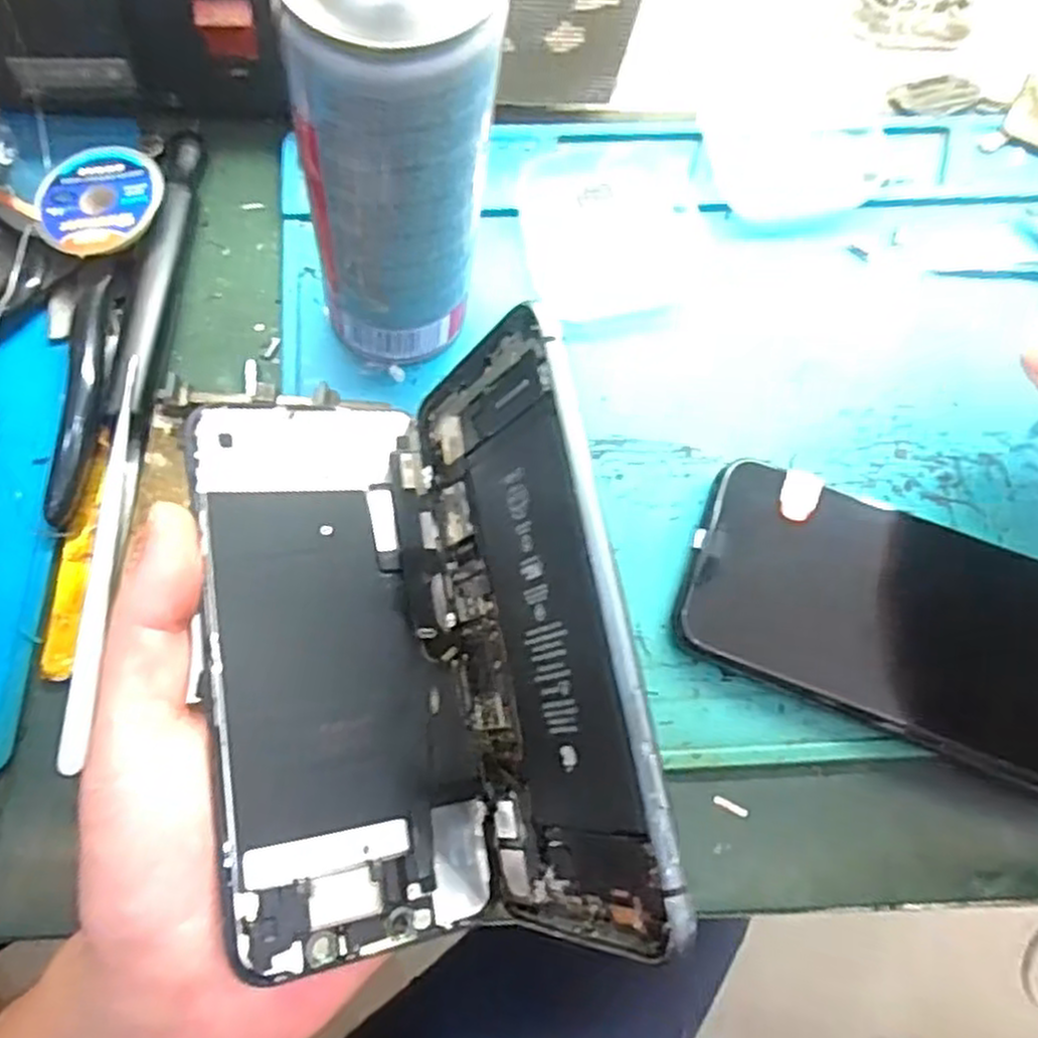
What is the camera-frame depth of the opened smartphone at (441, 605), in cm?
19.4
